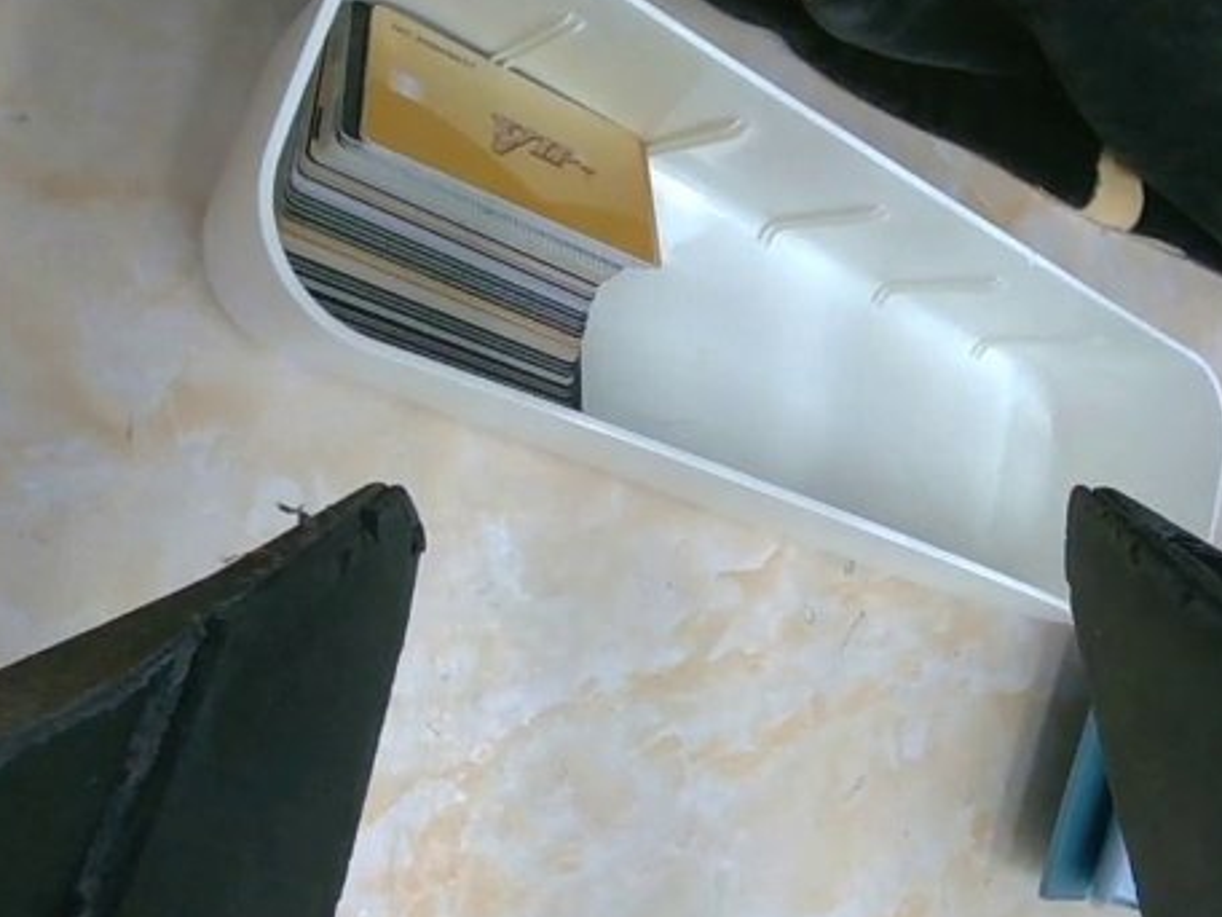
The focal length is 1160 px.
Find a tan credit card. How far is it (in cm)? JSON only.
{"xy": [462, 113], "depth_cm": 29.8}
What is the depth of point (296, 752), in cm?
11.0
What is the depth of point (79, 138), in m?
0.274
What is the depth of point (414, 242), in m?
0.289
